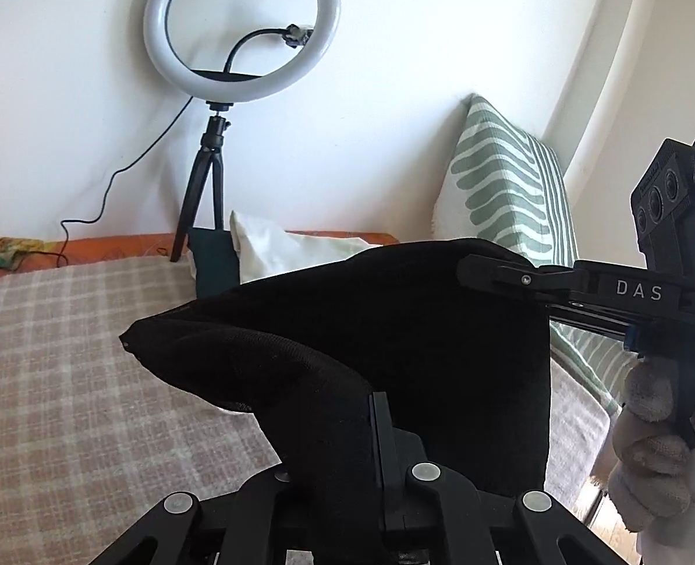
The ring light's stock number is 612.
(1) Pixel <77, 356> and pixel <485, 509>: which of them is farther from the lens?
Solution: pixel <77, 356>
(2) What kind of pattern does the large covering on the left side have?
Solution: It has a plaid pattern of pale lines crossing on a brownish background.
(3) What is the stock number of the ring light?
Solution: The ring light's stock number is 612.
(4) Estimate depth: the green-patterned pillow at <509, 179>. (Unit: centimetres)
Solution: around 73.1 cm
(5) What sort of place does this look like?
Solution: Indoors, in what looks like a bedroom
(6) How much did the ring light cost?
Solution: Can't tell from the photo
